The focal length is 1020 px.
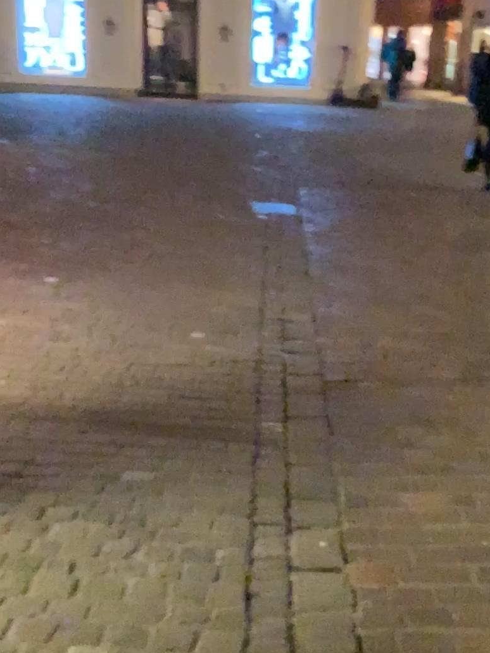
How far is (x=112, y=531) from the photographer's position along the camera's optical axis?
278 centimetres

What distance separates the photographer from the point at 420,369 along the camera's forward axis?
420cm

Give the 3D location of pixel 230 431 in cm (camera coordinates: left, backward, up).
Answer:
(5, -353, -37)

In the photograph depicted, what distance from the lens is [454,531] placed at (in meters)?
2.80

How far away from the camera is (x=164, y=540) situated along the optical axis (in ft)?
8.99

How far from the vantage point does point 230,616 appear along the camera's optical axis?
238cm

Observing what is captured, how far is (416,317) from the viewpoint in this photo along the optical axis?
498 cm

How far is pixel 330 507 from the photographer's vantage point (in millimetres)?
2959

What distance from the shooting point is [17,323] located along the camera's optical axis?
4653 mm

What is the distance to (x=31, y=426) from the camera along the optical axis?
3481 millimetres
